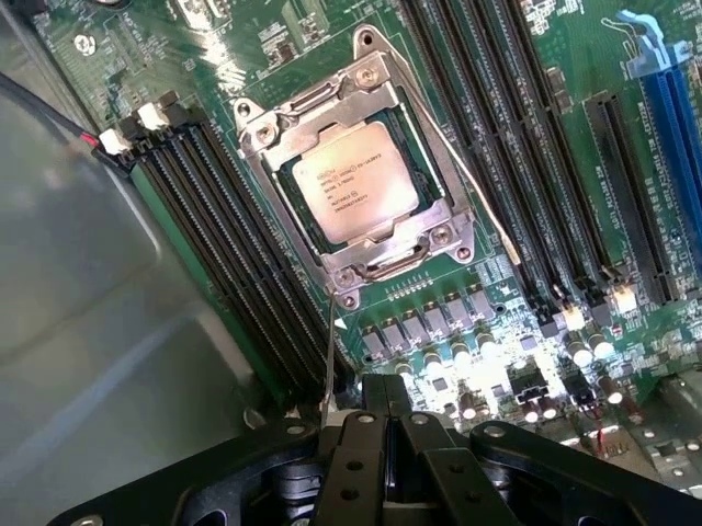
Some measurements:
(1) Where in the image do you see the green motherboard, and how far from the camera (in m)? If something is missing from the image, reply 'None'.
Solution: (93, 50), 0.177 metres
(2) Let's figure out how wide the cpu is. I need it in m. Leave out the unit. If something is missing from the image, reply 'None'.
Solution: 0.044
